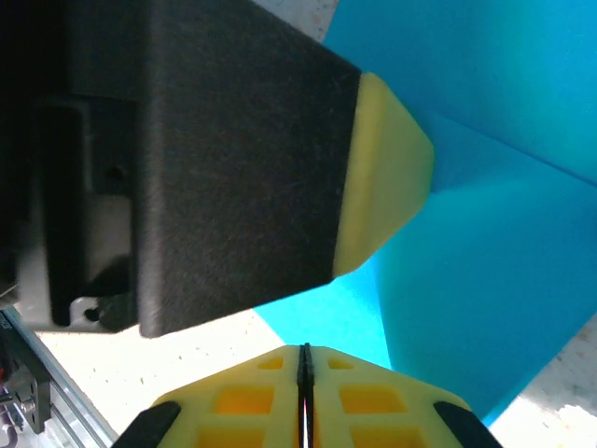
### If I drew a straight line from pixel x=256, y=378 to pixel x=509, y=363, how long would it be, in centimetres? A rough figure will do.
The distance is about 7 centimetres.

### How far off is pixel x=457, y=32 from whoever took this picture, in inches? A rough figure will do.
3 inches from the camera.

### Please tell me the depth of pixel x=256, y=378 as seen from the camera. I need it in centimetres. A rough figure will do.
Somewhere near 7 centimetres.

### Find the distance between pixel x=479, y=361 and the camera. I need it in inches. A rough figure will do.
The depth is 4 inches.

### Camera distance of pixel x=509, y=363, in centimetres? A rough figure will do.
Its depth is about 9 centimetres.

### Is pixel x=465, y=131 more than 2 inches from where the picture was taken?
Yes.

